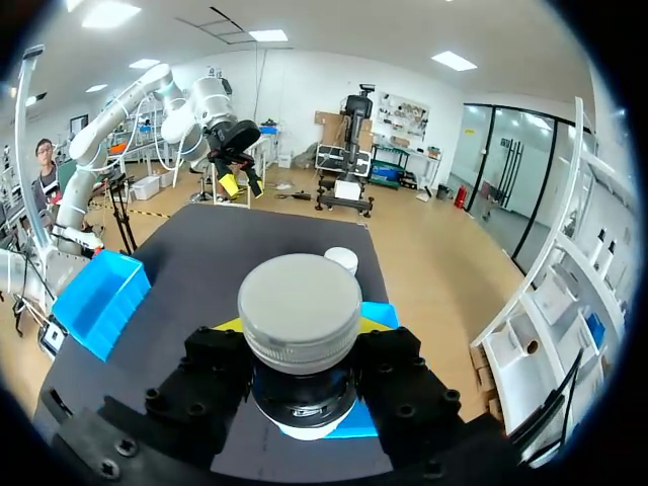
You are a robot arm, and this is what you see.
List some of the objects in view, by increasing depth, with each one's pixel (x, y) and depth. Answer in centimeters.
- white round lid: [300, 314], 6.8 cm
- white round lid: [346, 257], 24.0 cm
- white plastic bin: [149, 186], 225.3 cm
- white plastic bin: [166, 179], 262.9 cm
- red fire extinguisher: [462, 193], 335.5 cm
- cardboard box: [334, 125], 351.0 cm

